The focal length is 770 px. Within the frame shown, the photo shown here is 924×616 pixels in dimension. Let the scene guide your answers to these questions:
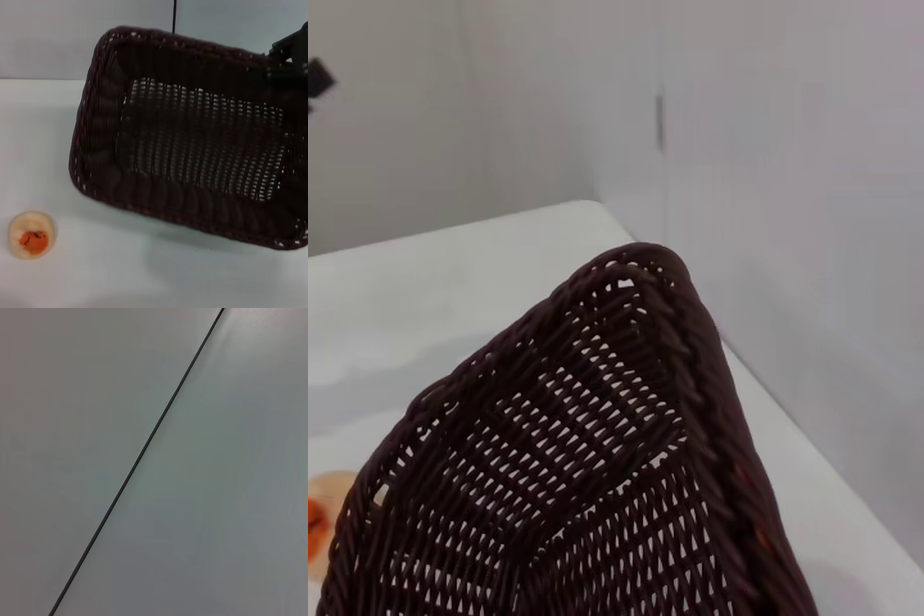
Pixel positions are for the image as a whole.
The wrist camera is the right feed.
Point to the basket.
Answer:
[580,475]

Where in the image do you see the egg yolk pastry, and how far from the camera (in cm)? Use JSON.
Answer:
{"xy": [314, 518], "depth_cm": 43.9}

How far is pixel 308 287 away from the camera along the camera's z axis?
716 mm

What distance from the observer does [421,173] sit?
104.2 centimetres

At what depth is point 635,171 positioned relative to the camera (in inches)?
25.76

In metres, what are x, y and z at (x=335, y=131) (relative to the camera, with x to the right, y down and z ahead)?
(-0.352, -0.221, 0.970)

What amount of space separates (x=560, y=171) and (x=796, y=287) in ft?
1.446

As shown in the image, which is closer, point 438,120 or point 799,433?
point 799,433

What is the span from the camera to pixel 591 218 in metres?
0.786

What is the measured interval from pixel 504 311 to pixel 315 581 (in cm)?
28.1

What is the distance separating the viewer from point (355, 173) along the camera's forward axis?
1.009 meters

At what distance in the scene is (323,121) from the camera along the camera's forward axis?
3.140 feet

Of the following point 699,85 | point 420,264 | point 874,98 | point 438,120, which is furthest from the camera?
point 438,120

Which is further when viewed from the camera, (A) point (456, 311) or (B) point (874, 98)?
(A) point (456, 311)

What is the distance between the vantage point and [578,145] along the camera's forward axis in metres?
0.773

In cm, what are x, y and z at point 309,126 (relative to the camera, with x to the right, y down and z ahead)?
(-37.8, -22.4, 95.5)

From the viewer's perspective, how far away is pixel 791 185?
0.441 m

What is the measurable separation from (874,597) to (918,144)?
0.234m

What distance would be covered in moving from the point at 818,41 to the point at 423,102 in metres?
0.709
